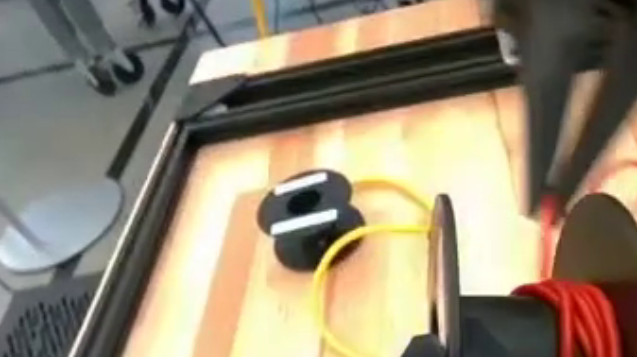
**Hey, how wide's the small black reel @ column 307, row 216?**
5.7 cm.

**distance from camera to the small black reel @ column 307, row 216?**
40.3 cm.

